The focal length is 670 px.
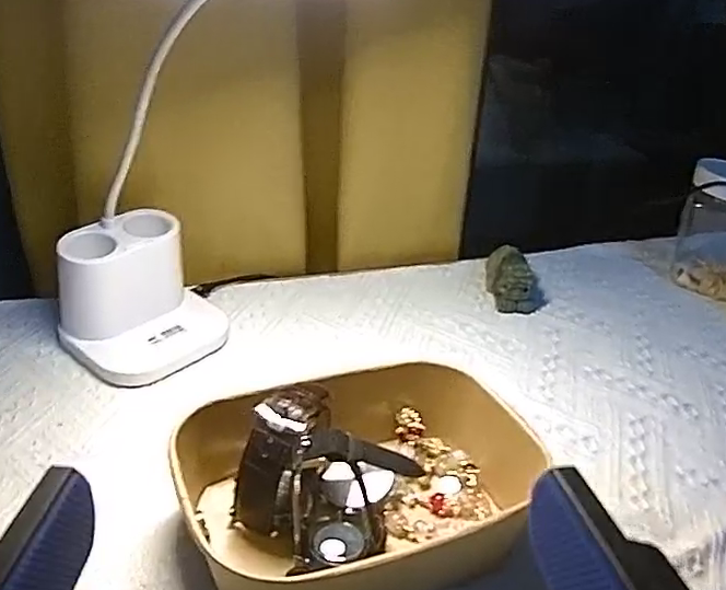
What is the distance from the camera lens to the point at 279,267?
550mm

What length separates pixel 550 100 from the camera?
2.063 feet

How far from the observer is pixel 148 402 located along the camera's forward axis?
393 millimetres

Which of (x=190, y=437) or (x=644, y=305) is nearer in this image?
(x=190, y=437)

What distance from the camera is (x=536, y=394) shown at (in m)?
0.432

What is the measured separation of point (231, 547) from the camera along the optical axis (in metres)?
0.297

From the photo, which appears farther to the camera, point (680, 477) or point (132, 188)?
point (132, 188)

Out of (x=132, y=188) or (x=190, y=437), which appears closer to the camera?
(x=190, y=437)

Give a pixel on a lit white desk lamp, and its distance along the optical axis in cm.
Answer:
(142, 315), 43.8 cm

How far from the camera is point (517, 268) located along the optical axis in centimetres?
50.8

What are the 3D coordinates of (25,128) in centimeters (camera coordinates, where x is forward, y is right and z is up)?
(44.3, -24.8, 12.4)

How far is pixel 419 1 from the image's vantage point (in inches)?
17.17

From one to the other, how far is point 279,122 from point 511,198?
0.273 m

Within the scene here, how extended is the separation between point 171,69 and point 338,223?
190 millimetres

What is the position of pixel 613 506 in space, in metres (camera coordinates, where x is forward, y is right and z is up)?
(0.342, 0.140, -0.116)

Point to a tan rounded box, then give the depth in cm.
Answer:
(406, 573), 25.7 cm

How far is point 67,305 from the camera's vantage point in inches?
16.29

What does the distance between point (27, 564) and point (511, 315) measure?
18.20 inches

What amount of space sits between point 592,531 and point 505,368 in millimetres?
368
